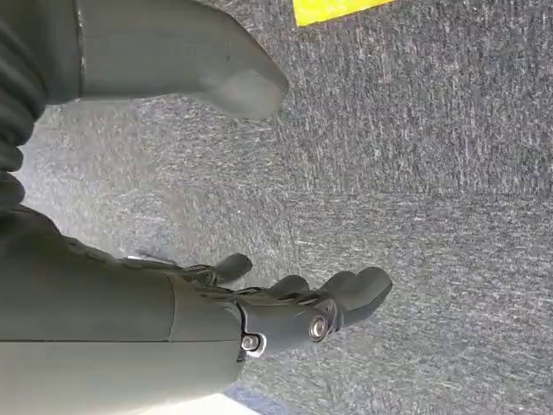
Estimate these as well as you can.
**Could you figure out which of point (255,138) and point (212,190) is farther away?**
Point (212,190).

**Compare the depth of point (58,202) and point (314,192); which is closer to the camera?**
Point (314,192).

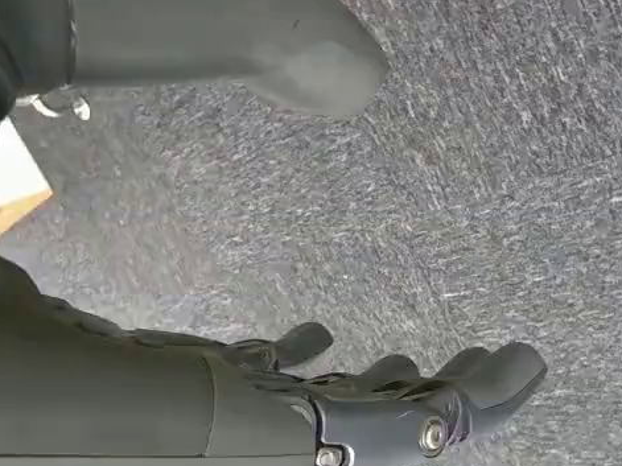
**Could you figure out which of point (536,130) and point (325,173) is farther away?**
Point (325,173).

**Compare the depth of point (69,217) and point (473,169); which is closer to the camera?**
Point (473,169).

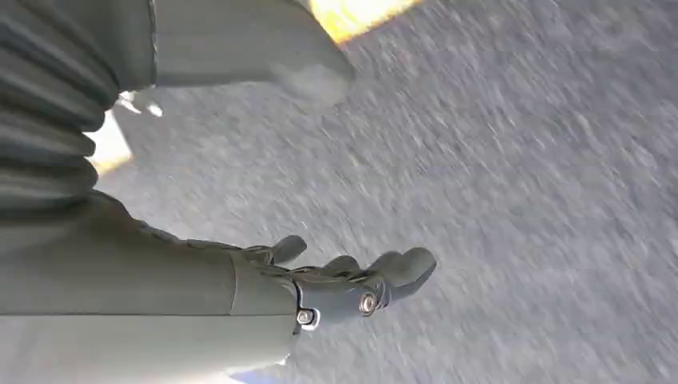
**Could you figure out which of point (483,366) and point (194,122) is farther away?**
Point (194,122).

**Compare the depth of point (538,76) and point (169,94); which is closer to the camera?**
Point (538,76).

